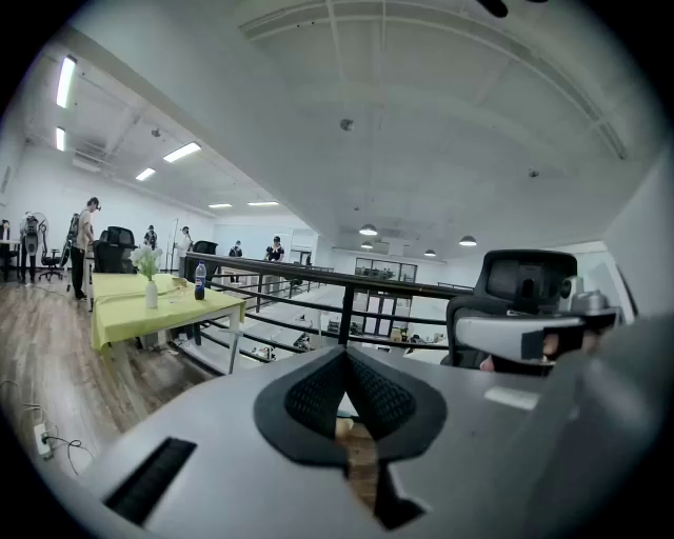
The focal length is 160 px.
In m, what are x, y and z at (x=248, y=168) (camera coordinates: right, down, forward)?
(-1.221, -1.294, 1.710)

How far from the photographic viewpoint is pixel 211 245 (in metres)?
1.591

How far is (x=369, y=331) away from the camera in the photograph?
831.9 centimetres

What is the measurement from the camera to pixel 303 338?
5.239m

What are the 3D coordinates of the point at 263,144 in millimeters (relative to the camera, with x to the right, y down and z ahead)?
(-981, -1561, 1599)

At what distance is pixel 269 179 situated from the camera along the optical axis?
6.975 ft

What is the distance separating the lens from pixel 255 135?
1.415 metres

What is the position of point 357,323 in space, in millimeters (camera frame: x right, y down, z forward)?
(914, 3137, 8455)

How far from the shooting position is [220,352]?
47.46 inches

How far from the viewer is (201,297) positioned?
76.9cm

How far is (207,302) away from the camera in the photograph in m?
0.759

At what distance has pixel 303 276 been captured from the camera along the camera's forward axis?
1.022 m
